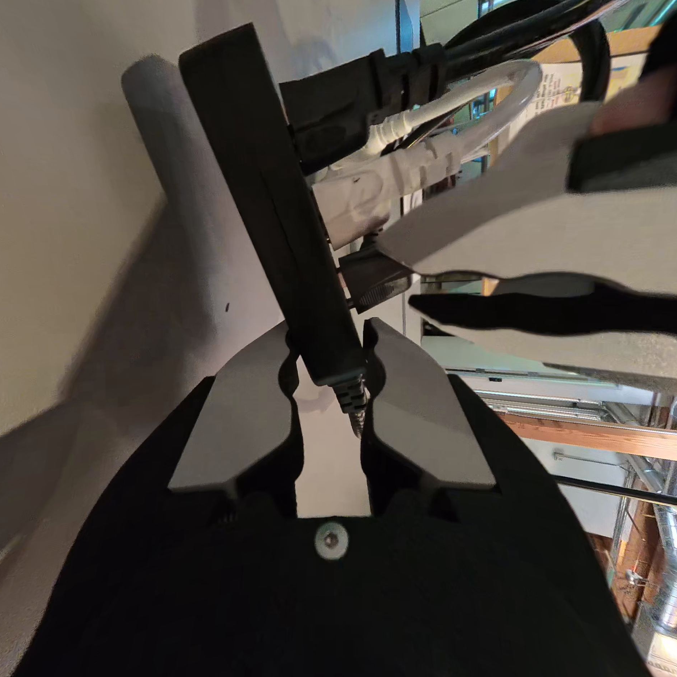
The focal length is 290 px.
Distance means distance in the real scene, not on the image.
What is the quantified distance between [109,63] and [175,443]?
11.9 cm

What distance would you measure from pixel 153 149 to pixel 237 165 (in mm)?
42

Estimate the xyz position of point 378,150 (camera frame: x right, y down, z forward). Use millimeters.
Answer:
(16, -77, 119)

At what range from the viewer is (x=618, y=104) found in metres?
0.07

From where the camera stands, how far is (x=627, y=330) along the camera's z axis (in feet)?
0.28

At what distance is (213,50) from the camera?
3.12 inches

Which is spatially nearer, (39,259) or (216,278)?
(39,259)

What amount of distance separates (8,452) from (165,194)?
93mm

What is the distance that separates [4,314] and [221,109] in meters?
0.08

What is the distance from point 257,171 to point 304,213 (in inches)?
0.72

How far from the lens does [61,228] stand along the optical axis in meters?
0.08

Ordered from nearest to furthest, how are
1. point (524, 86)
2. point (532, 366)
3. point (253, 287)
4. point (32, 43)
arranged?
point (32, 43)
point (524, 86)
point (253, 287)
point (532, 366)

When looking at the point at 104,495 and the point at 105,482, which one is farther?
the point at 105,482

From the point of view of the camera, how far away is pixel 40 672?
0.04 meters

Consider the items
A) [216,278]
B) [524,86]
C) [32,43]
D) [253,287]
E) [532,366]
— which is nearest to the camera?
[32,43]

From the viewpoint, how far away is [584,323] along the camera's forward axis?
0.09 m

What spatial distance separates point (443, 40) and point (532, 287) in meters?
5.87

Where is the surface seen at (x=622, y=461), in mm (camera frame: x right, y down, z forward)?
(3930, 1694, 4072)

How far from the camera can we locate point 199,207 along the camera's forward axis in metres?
0.12

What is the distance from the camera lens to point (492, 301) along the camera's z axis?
0.369 ft

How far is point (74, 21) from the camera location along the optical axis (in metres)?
0.08

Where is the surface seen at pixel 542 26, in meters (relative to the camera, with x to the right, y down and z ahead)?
(0.064, -0.099, 0.092)
